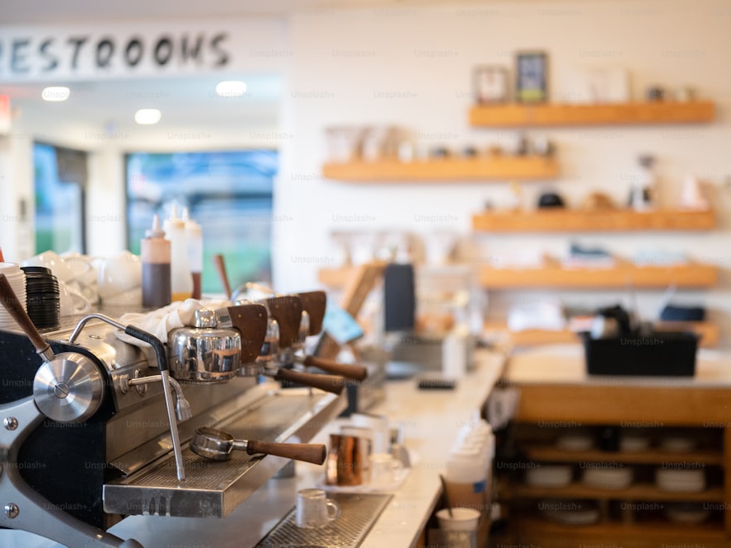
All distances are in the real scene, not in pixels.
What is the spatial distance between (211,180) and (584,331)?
6191 millimetres

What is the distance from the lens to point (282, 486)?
7.12 feet

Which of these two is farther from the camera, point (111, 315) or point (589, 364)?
point (589, 364)

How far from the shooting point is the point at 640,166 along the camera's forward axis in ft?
18.8

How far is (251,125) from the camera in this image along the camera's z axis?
8814 mm

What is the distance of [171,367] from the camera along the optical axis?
4.80 feet

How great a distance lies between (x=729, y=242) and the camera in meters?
5.72

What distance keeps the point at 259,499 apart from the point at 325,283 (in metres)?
3.87

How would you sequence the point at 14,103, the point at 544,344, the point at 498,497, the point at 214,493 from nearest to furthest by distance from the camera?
the point at 214,493, the point at 498,497, the point at 544,344, the point at 14,103

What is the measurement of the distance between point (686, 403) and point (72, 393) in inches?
116

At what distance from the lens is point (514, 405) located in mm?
3702

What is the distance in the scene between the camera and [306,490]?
1.90 m

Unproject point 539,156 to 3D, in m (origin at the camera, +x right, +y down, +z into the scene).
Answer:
(1.12, -0.76, 5.72)

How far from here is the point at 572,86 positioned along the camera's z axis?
229 inches

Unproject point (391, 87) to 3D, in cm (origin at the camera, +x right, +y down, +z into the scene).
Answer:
(17, -126, 599)

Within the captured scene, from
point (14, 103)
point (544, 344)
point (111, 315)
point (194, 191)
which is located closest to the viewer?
point (111, 315)

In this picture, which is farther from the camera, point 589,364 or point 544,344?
point 544,344

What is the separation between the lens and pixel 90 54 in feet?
20.8

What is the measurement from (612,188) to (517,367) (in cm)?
213

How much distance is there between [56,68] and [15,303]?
5593 mm

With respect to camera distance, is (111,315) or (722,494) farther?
(722,494)

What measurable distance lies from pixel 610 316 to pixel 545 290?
2.12m

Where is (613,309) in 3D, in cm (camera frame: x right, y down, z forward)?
(106, 15, 380)
